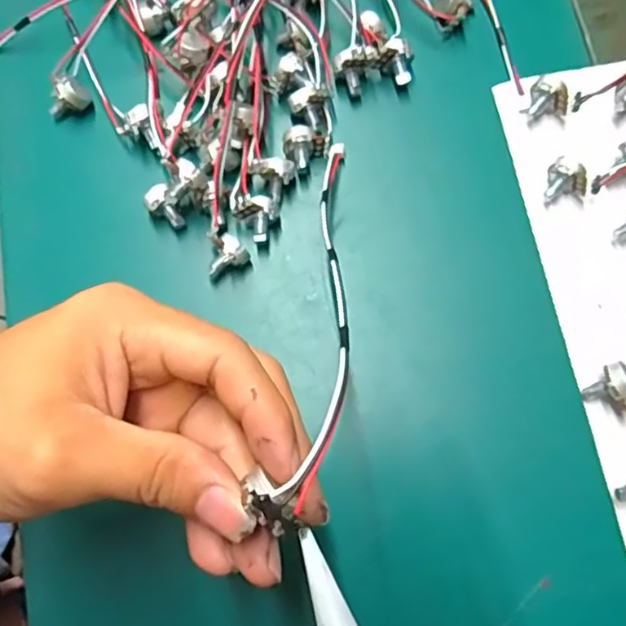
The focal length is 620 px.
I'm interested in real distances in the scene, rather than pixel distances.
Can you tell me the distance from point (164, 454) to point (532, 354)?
7.05 inches

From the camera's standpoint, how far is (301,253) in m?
0.299

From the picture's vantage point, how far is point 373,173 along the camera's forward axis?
0.311 metres

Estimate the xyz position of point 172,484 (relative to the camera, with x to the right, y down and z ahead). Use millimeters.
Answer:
(-39, 48, 174)

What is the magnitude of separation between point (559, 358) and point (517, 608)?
0.355 feet

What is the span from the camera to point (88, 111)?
32.0 cm

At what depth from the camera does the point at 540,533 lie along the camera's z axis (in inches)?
10.52

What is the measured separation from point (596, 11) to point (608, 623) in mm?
292

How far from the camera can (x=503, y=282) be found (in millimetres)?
290

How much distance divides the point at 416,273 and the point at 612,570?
15.2 cm

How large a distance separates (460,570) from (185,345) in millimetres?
166

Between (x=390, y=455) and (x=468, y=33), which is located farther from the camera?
(x=468, y=33)

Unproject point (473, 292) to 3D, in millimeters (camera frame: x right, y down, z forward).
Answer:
(75, -10, 291)

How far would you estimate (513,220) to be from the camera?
0.977 feet

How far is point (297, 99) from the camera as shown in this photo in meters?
0.300

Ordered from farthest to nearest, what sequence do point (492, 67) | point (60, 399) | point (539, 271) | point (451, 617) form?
point (492, 67) → point (539, 271) → point (451, 617) → point (60, 399)

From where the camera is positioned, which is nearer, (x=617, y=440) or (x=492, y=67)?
(x=617, y=440)

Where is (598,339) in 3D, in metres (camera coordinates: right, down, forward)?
(0.129, 0.012, 0.283)

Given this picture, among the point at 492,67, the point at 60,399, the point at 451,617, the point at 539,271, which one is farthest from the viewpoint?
the point at 492,67

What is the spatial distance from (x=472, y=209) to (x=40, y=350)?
207mm

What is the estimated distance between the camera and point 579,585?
260 mm

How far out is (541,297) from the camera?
286mm
